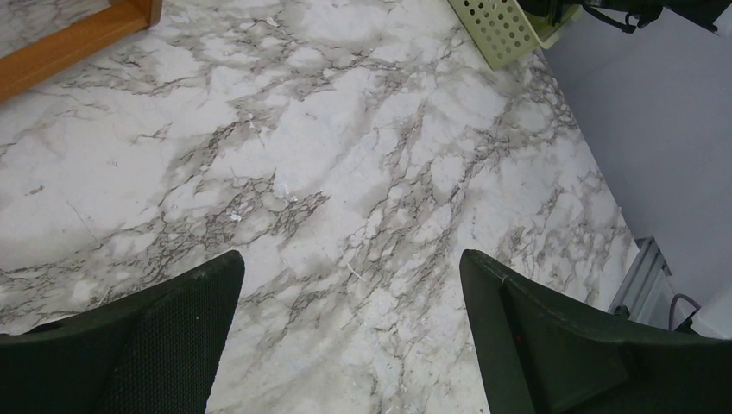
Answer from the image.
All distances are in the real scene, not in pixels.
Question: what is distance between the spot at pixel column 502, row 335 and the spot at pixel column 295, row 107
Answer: 31.4 centimeters.

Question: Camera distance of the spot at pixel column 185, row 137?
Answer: 30.1 centimeters.

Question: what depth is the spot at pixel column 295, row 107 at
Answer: 36.5 centimeters.

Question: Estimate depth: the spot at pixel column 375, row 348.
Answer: 35.3 centimeters.

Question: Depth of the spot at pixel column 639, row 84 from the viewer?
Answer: 64.4 centimeters.

